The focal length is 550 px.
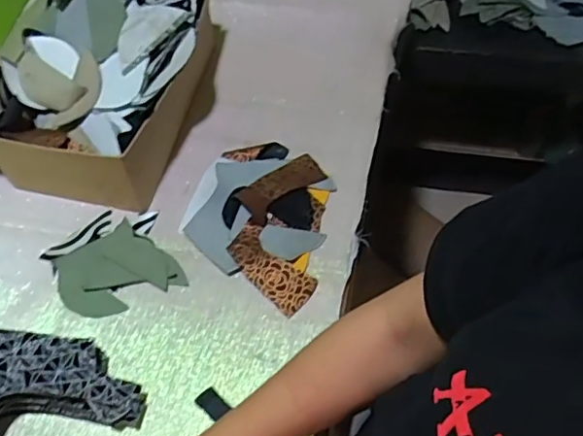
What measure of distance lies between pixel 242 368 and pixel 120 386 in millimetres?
132

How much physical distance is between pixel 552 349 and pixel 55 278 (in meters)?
0.589

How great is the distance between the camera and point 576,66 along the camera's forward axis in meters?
0.971

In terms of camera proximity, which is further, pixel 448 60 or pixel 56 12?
pixel 448 60

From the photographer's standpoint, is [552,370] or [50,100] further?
[50,100]

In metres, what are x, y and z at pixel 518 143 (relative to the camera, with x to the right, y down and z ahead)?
(0.517, -0.167, 1.322)

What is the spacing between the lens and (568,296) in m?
0.218

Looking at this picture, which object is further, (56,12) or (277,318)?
(56,12)

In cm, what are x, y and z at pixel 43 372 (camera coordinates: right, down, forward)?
(-25.4, 15.8, 54.0)

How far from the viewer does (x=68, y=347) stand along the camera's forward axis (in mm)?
561

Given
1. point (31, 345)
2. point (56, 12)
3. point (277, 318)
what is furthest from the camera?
point (56, 12)

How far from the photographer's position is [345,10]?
2.824 ft

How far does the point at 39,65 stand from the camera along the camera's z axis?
687 mm

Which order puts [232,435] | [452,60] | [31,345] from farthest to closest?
[452,60], [31,345], [232,435]

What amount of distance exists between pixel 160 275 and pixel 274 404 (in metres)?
0.291

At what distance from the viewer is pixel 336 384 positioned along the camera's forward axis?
0.392m

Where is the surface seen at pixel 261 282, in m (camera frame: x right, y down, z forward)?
(-0.036, 0.077, 0.648)

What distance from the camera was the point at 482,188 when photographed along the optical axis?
158.9 cm

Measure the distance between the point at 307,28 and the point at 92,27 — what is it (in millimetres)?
313

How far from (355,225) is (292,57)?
296 millimetres

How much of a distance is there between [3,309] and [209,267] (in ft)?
0.830

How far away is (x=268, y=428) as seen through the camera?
41.1 centimetres

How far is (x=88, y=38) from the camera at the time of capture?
698 millimetres
